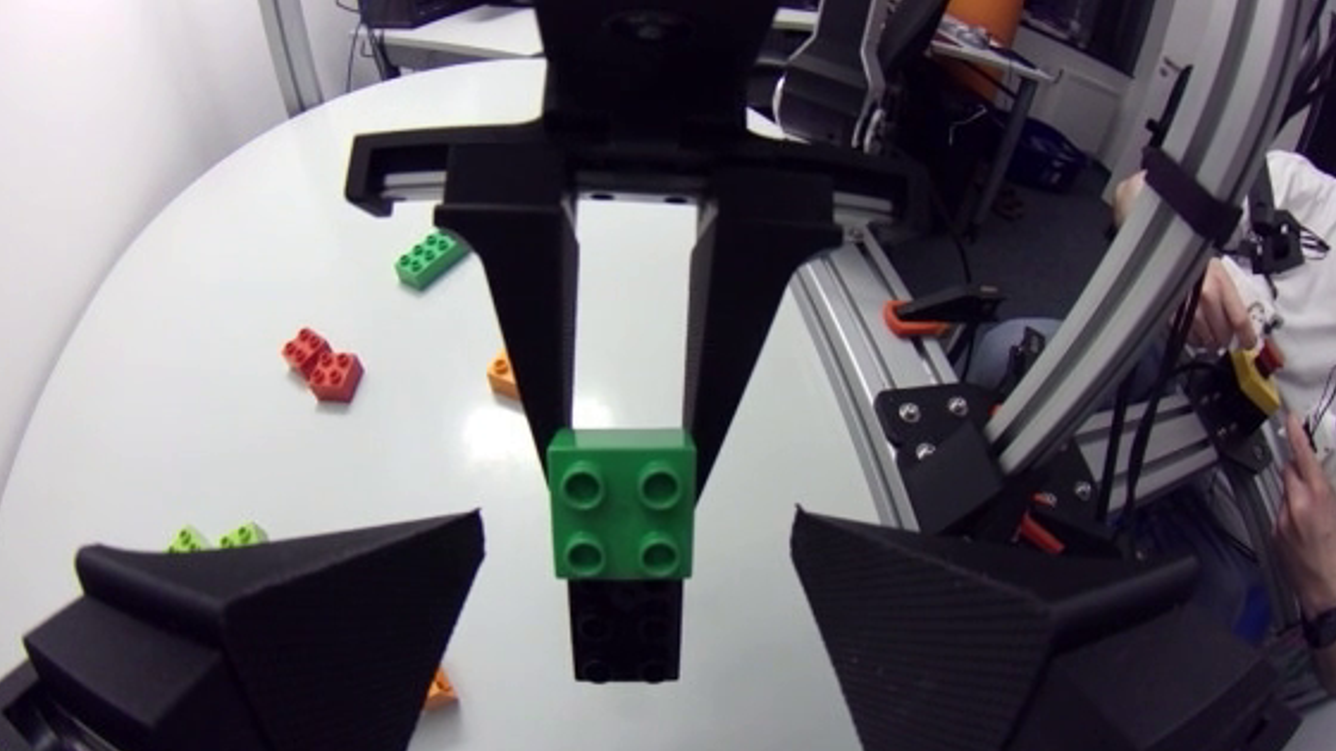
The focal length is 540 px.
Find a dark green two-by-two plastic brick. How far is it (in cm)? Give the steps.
Pixel: (619, 470)
Edges: (552, 504), (693, 504)
Apparent size = 693 - 552 = 141 px
True size ≈ 3.0 cm
Depth = focal length · true size / apparent size = 540 · 3.0 / 141 = 11.5 cm
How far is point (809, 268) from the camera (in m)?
0.390
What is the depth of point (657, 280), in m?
0.436
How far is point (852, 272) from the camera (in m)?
0.388
